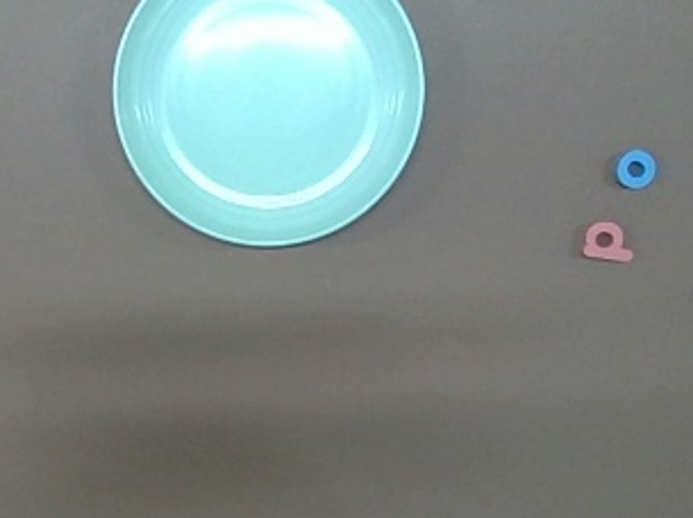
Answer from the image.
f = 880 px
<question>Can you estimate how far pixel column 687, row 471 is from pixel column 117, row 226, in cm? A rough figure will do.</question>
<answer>~42 centimetres</answer>
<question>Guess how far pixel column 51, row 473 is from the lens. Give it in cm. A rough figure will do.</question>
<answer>~60 centimetres</answer>
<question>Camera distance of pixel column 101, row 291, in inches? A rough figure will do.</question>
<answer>~23 inches</answer>
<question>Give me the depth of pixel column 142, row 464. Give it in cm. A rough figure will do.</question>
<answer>~61 centimetres</answer>
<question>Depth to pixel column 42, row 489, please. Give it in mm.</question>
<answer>~604 millimetres</answer>
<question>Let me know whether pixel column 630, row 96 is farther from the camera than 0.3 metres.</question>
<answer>yes</answer>
